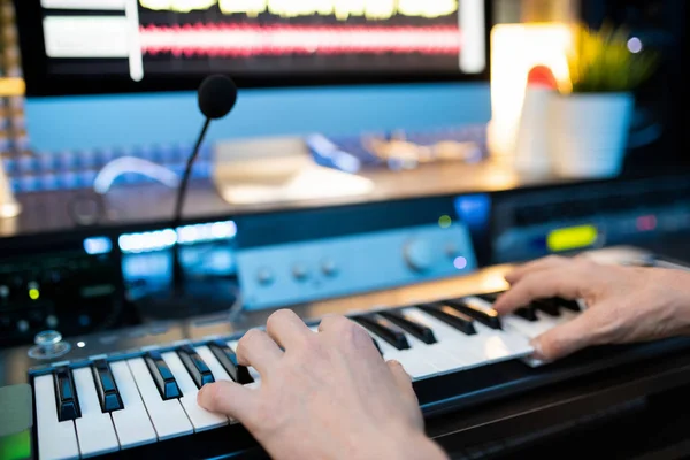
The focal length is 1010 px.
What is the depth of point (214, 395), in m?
0.689
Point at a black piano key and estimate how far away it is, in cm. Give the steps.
Location: (411, 326)
Edge pixels: (381, 312), (435, 340)
Size in the image = sqrt((435 - 381)**2 + (340 - 312)**2) = 61 px
Actual size ~ 5.0 cm
Depth = focal length * actual size / size in the image = 1010 * 5.0 / 61 = 82.8 cm
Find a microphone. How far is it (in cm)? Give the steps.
Location: (178, 293)
Edge pixels: (176, 314), (217, 75)
Size in the image = sqrt((217 - 176)**2 + (314 - 75)**2) = 242 px
Actual size ~ 22.0 cm
Depth = focal length * actual size / size in the image = 1010 * 22.0 / 242 = 91.8 cm
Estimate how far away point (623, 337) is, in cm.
79.8
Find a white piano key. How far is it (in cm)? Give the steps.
Location: (92, 419)
Edge pixels: (81, 368), (100, 454)
Size in the image = sqrt((100 - 81)**2 + (454 - 368)**2) = 88 px
Actual size ~ 6.0 cm
Depth = focal length * actual size / size in the image = 1010 * 6.0 / 88 = 68.9 cm
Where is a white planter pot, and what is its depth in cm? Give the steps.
Location: (589, 133)
Edge pixels: (562, 175), (615, 93)
Size in the image = sqrt((615 - 562)**2 + (175 - 93)**2) = 98 px
Actual size ~ 11.4 cm
Depth = focal length * actual size / size in the image = 1010 * 11.4 / 98 = 117.5 cm
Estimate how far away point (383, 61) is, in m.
1.098
